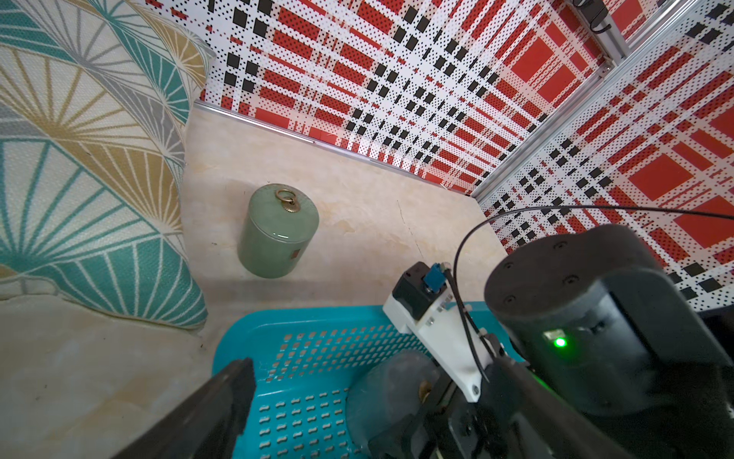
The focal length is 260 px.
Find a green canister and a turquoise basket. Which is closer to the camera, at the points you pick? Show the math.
Green canister: at (281, 220), depth: about 28.6 cm
Turquoise basket: at (312, 349), depth: about 24.6 cm
Comparison: 24.6 < 28.6
Closer: turquoise basket
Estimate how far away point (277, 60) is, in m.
0.477
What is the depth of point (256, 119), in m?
0.529
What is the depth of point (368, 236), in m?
0.481
